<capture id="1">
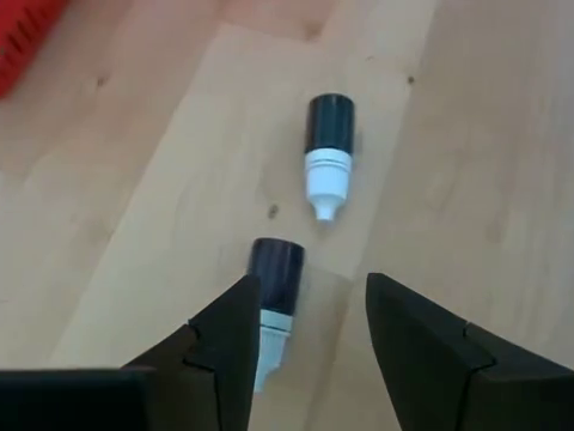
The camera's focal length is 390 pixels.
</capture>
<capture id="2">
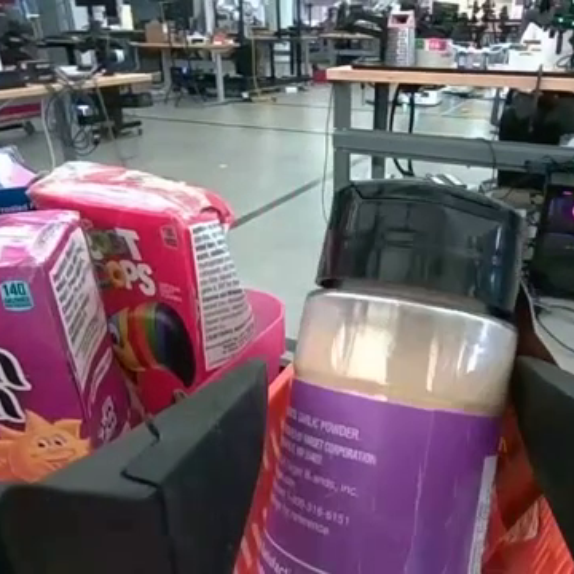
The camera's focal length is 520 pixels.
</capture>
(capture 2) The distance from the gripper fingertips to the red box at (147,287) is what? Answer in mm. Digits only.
108

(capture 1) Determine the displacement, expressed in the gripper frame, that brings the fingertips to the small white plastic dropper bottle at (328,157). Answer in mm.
9 to the right / 29 up / 40 forward

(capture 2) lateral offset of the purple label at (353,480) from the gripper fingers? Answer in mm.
8 to the left

